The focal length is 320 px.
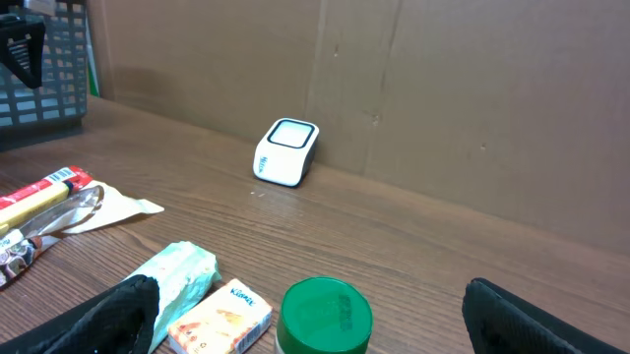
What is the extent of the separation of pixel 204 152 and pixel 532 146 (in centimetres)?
59.4

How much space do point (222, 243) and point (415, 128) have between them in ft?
1.28

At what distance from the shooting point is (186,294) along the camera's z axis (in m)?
0.29

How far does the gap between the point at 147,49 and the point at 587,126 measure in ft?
3.04

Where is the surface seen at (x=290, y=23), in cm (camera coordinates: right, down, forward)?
(-4.1, -29.7, 61.8)

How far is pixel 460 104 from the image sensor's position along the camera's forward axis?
53.8cm

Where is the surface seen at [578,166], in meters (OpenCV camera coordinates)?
(0.418, -0.014, 0.496)

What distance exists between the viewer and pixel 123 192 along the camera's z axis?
47.6cm

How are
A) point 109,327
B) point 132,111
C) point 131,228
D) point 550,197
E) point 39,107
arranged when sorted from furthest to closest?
point 132,111 → point 39,107 → point 550,197 → point 131,228 → point 109,327

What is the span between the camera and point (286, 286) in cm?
34.8

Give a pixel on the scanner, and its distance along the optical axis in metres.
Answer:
[286,152], 0.546 metres

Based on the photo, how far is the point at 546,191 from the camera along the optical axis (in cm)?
52.5

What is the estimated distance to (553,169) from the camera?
1.676 feet

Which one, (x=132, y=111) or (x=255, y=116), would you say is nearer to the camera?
(x=255, y=116)

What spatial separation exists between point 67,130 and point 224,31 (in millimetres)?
382

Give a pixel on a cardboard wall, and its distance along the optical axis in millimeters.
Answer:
(443, 88), 541 millimeters

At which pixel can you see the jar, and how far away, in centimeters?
(325, 310), 22.1 centimeters

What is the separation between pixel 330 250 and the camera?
1.363 feet

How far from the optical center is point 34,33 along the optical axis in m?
0.38

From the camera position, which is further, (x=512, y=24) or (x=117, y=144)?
(x=117, y=144)
